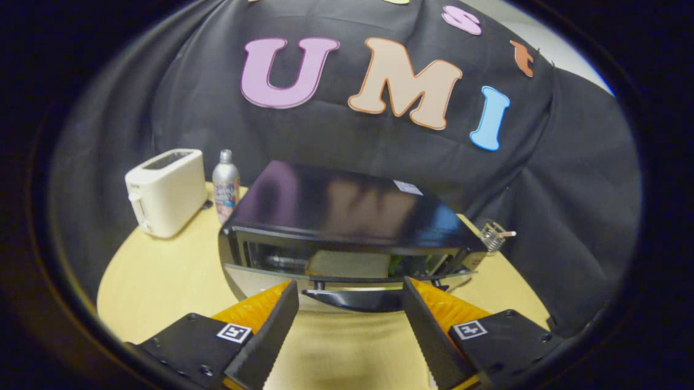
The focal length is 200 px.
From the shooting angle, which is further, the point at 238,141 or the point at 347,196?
the point at 238,141

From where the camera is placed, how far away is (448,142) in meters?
0.636

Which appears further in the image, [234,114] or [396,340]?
[234,114]

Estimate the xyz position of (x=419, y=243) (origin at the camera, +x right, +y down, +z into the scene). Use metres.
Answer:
(0.078, 0.059, 0.202)

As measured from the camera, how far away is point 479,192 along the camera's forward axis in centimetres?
76.8

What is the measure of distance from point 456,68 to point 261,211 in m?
0.749

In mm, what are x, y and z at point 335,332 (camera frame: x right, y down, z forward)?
(-19, 242, 240)

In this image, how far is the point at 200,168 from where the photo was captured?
397 millimetres

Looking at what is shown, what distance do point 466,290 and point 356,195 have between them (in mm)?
387

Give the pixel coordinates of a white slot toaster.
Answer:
(164, 191)

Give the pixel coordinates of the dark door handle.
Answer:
[354,299]

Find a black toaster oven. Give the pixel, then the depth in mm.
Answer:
[342,205], 240 mm

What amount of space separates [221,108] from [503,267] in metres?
1.089

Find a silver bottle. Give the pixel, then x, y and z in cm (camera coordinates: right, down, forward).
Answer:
[226, 191], at (-25.5, -1.3, 37.0)

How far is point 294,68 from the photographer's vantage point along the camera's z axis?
46.5 cm

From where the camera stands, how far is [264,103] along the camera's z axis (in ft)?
1.676

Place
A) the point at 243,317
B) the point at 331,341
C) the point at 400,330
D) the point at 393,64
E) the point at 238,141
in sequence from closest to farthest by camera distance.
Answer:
the point at 243,317 < the point at 331,341 < the point at 400,330 < the point at 393,64 < the point at 238,141

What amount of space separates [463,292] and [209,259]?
21.98 inches

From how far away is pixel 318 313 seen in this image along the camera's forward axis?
10.67 inches

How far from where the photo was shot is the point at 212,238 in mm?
350

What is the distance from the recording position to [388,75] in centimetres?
49.5

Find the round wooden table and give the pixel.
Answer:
[158,277]
